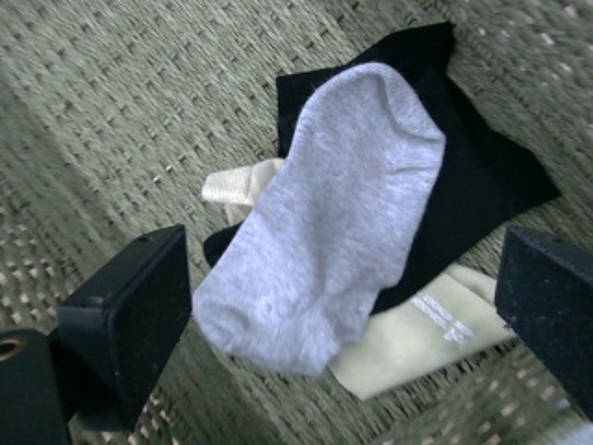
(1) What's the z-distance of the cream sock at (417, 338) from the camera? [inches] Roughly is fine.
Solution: 7
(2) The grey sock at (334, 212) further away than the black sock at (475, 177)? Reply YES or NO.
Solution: NO
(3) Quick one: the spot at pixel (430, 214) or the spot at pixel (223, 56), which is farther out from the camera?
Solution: spot at pixel (223, 56)
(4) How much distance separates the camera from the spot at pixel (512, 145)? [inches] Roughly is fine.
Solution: 7
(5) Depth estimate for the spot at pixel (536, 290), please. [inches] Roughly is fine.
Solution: 3
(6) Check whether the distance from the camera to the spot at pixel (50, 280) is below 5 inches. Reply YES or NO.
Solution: NO
